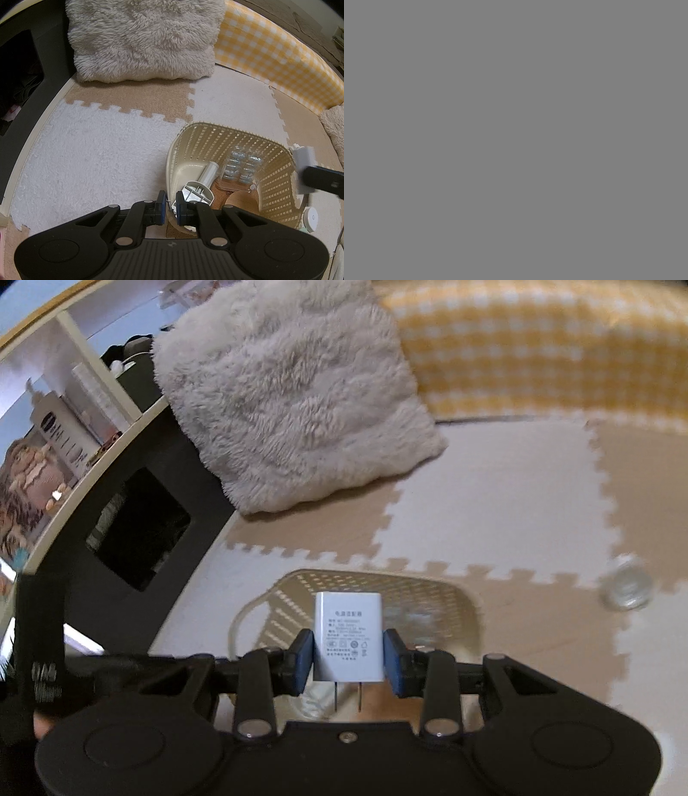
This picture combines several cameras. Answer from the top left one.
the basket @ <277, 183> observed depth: 9.0 in
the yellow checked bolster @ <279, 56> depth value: 13.5 in
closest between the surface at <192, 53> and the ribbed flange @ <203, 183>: the ribbed flange @ <203, 183>
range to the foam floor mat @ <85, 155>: 10.0 in
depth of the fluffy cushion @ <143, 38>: 9.6 in
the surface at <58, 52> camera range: 9.6 in
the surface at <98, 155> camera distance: 10.2 in
